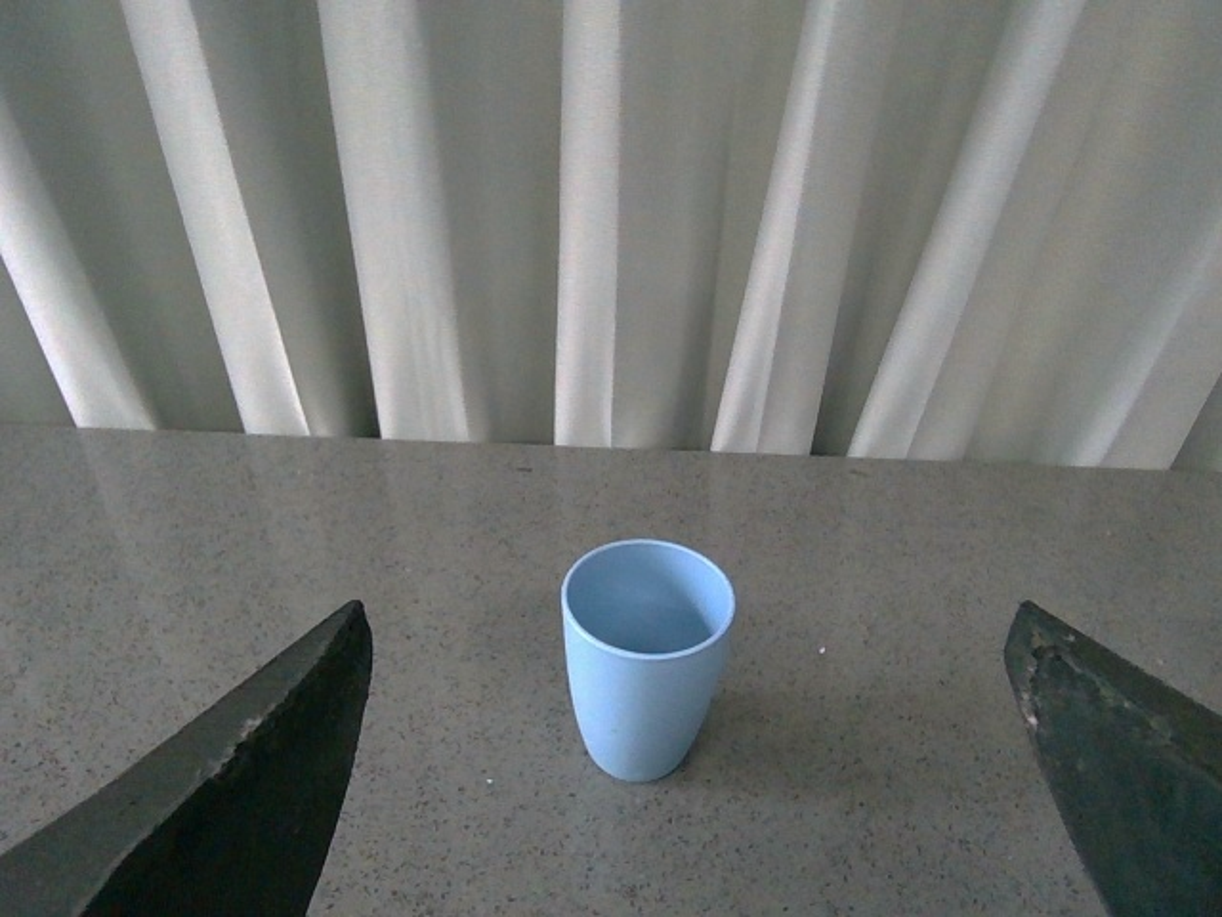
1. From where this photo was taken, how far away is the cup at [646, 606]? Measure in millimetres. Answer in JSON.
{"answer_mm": 395}
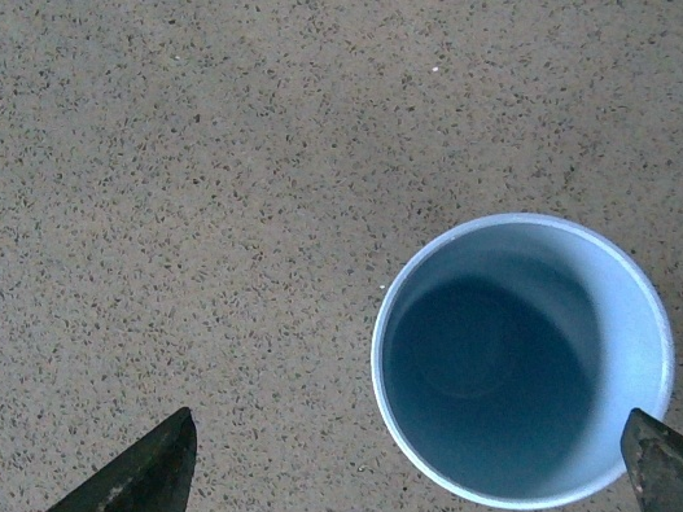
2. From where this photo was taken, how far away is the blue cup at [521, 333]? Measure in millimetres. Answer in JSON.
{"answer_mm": 235}
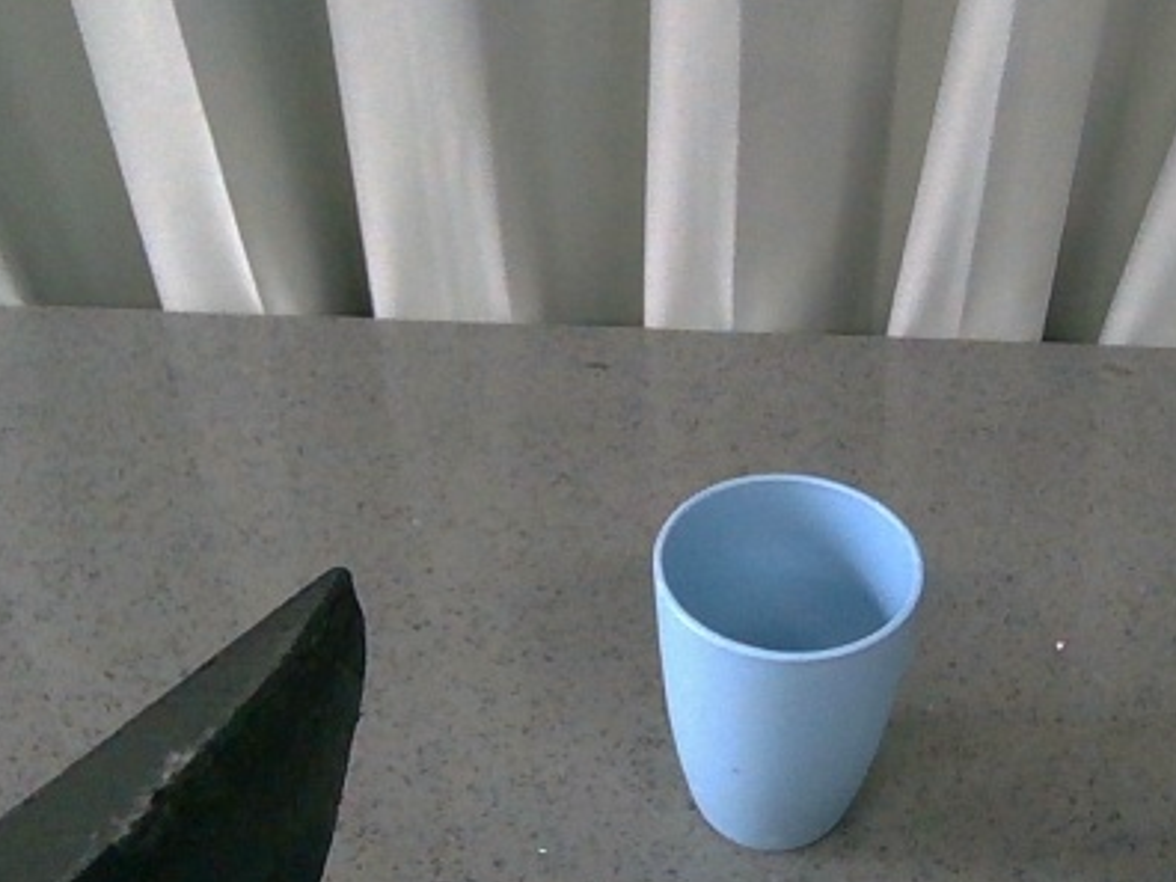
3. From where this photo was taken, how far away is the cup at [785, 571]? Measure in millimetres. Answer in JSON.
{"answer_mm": 395}
